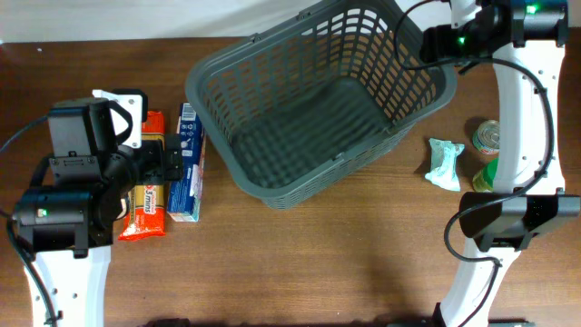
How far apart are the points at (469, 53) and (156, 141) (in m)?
0.469
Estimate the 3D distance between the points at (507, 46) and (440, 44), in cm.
17.7
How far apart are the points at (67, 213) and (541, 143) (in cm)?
50.9
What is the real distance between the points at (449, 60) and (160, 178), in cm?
48.1
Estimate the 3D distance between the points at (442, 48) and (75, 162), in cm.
55.0
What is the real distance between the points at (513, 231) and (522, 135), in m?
0.133
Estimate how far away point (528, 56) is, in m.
0.478
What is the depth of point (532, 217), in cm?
53.0
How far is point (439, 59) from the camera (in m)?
0.662
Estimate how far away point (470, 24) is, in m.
0.607
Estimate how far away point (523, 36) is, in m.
0.478
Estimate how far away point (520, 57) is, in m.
0.478
